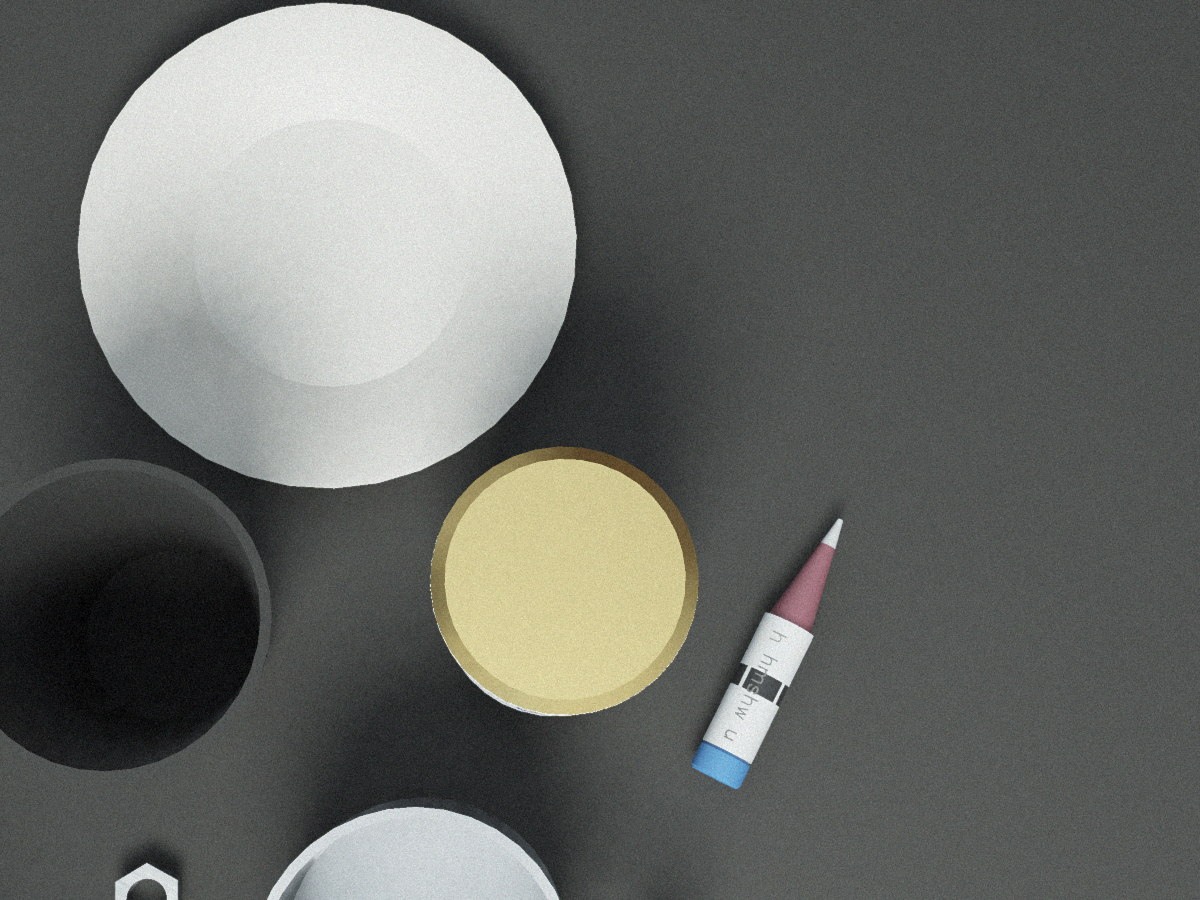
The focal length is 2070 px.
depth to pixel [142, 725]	64 cm.
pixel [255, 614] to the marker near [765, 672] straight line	16 cm.
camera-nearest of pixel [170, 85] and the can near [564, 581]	The can near [564, 581].
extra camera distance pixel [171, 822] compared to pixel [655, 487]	9 cm.
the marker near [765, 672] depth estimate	66 cm.
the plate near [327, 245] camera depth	68 cm.
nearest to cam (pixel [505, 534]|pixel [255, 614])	Pixel [505, 534].
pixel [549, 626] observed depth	56 cm.
